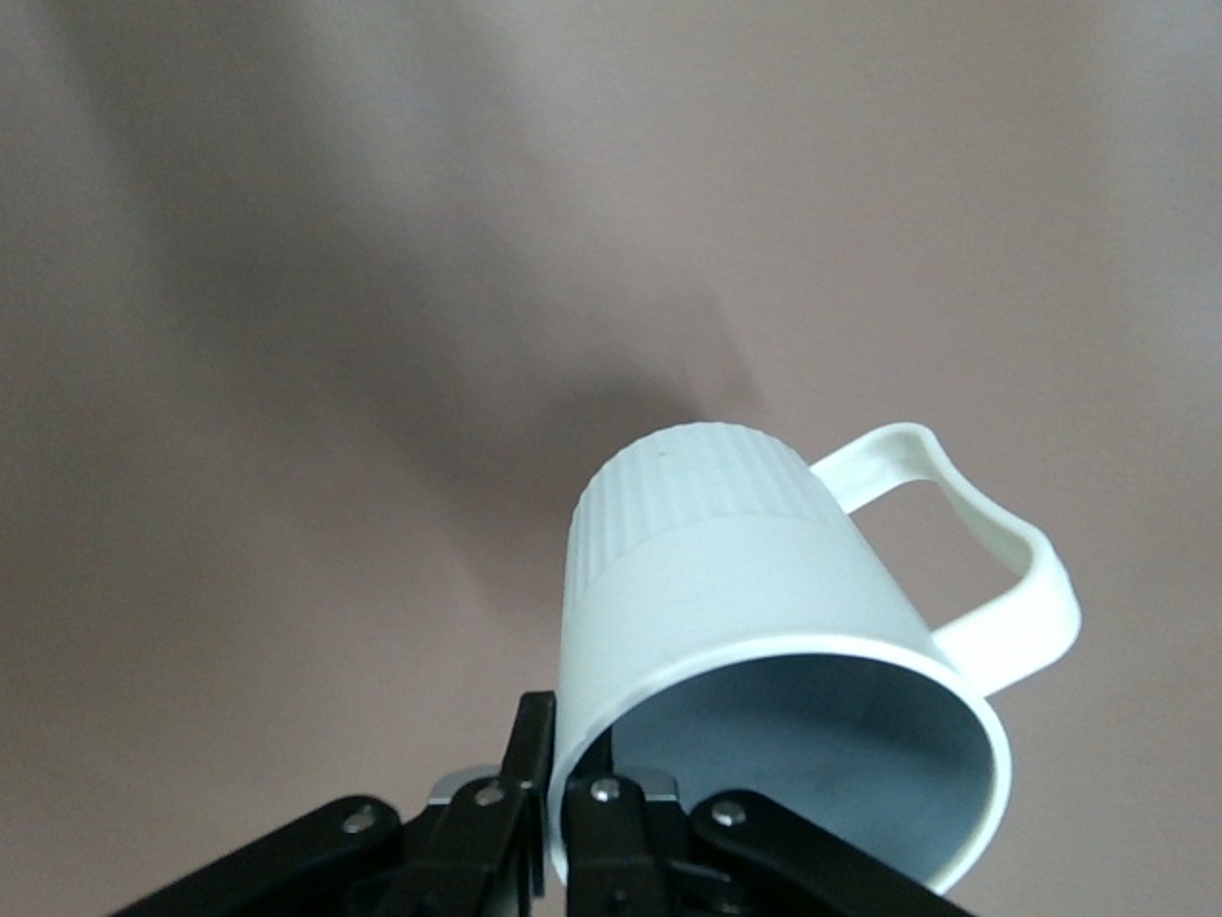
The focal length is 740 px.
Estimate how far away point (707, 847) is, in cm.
10.6
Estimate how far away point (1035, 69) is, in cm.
29.1
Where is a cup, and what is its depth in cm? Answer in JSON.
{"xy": [745, 644], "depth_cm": 11.8}
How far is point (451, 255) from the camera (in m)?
0.28
